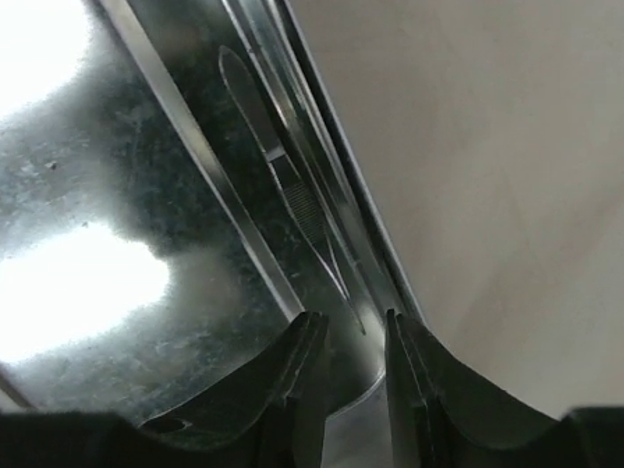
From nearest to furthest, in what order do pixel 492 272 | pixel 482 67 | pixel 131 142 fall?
pixel 131 142 → pixel 482 67 → pixel 492 272

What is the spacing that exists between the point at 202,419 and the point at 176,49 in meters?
0.108

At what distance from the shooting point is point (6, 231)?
0.520 feet

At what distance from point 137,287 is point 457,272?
115 mm

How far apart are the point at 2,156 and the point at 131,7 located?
5.2 cm

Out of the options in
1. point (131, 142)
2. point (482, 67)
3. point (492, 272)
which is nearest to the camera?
point (131, 142)

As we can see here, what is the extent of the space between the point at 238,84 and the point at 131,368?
3.88 inches

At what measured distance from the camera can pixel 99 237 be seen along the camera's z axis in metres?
0.165

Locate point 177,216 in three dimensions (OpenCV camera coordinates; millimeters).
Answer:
(-40, -5, 168)

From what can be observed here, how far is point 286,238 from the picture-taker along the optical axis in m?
0.181

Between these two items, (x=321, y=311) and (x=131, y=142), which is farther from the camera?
(x=321, y=311)

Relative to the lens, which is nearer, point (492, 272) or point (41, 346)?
point (41, 346)

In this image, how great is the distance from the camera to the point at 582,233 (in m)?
0.215

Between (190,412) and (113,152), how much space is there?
3.84 inches

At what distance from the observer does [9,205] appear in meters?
0.156

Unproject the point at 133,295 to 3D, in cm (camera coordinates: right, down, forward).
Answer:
(-5.5, 1.9, 17.5)

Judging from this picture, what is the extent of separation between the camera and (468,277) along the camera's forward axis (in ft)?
0.686

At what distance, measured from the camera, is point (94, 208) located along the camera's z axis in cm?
16.1

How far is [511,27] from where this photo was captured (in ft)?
0.573

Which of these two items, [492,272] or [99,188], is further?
[492,272]

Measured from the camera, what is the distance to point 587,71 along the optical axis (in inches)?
7.37

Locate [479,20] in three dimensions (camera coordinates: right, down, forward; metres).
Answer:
(0.053, -0.068, 0.171)

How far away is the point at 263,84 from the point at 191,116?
0.073 ft
